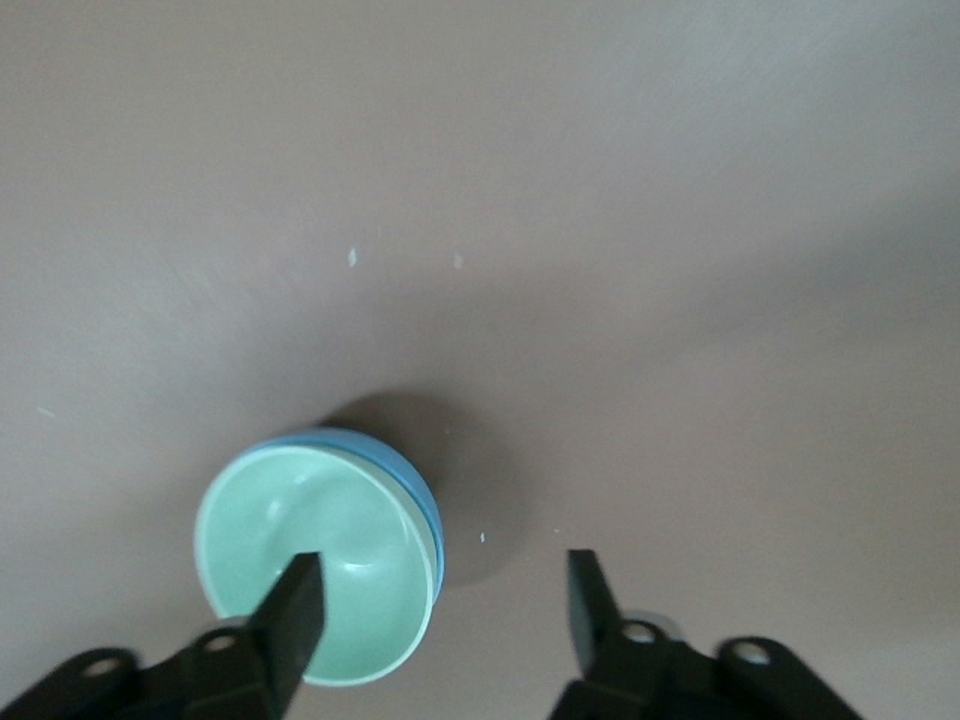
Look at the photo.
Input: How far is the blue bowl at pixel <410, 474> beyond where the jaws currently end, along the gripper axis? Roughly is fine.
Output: approx. 14cm
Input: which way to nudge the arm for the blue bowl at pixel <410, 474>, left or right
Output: left
